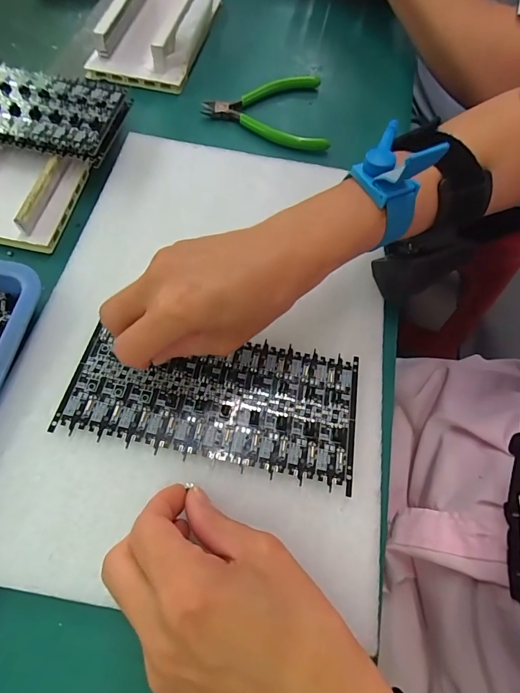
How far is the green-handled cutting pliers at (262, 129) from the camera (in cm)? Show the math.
Opposite edges: (202, 107), (318, 89)
True span parallel to the image plane ≈ 10.7 cm
Span in the image = √((318 - 202)² + (107 - 89)²) = 117 px
Focal length ≈ 390 px
Distance = focal length · true span / span in the image = 390 · 10.7 / 117 = 35.7 cm
